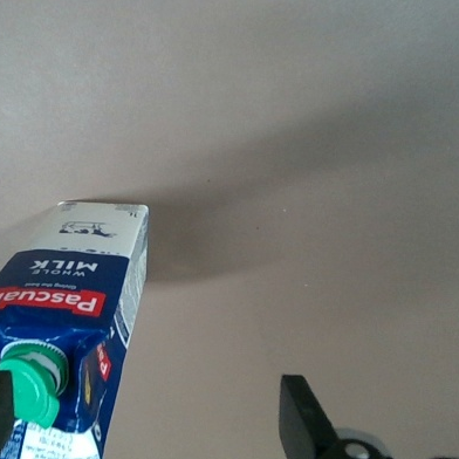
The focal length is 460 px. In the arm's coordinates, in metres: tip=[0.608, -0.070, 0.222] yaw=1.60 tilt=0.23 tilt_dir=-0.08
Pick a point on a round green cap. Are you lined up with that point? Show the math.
Round green cap: at (38, 367)
Going straight down, the gripper lands at: (169, 218)
Gap right in the image ≈ -0.049 m
Gap up in the image ≈ -0.004 m
Image right, in the arm's axes = (cos(yaw), sin(yaw)) = (cos(1.60), sin(1.60)) = (-0.029, 1.000)
Image up, in the arm's axes = (-sin(yaw), cos(yaw)) = (-1.000, -0.029)
Move = gap right × image right + gap up × image up = -0.049 × (-0.029, 1.000) + (-0.004) × (-1.000, -0.029) = (0.005, -0.049) m
New position = tip + move = (0.608, -0.070) + (0.005, -0.049) = (0.613, -0.119) m
Distance to move = √(0.005² + (-0.049)²) = 0.049 m
Lined up (within 0.02 m)? 0.049 ≥ 0.02, so no
